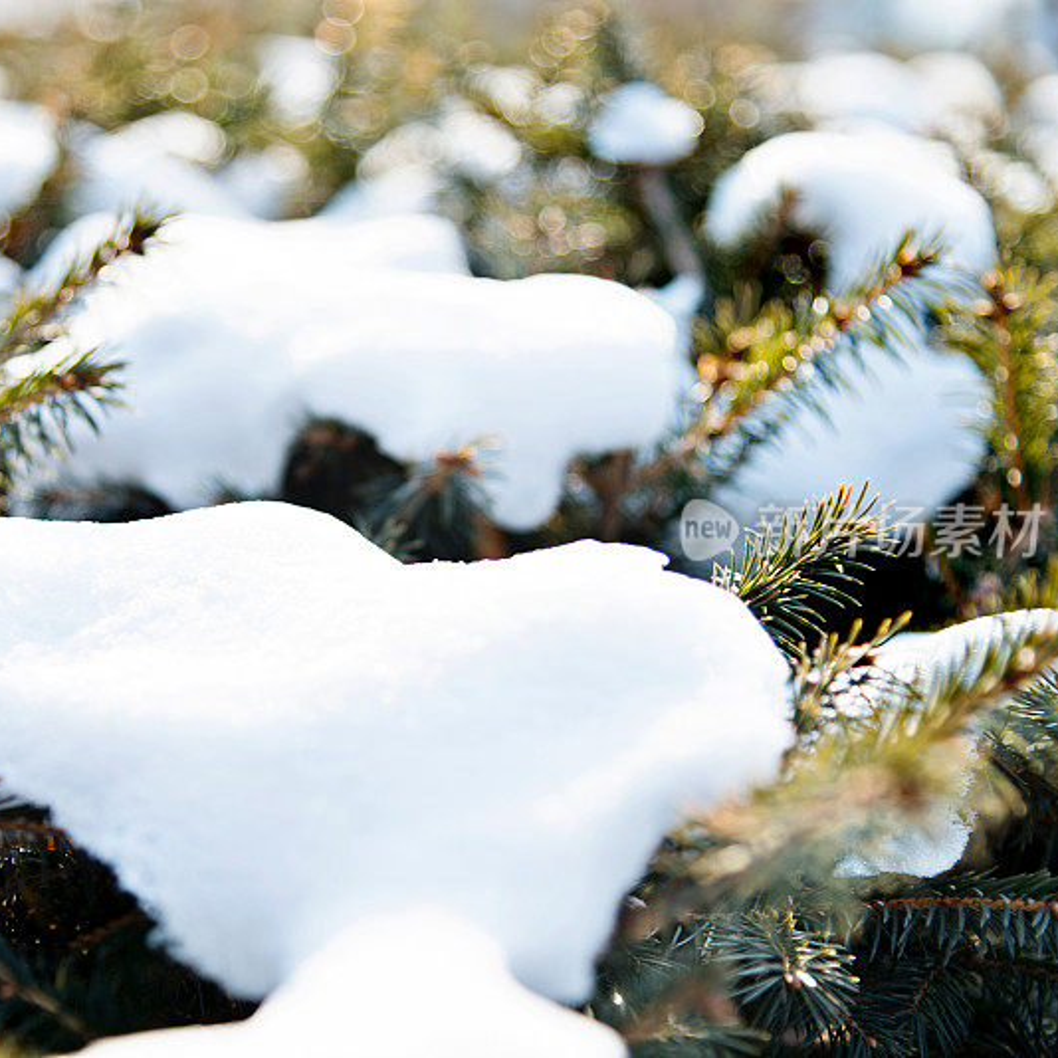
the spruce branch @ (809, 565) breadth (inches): 1.0
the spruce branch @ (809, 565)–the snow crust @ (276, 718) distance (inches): 5.7
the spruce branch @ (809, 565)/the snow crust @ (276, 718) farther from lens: spruce branch
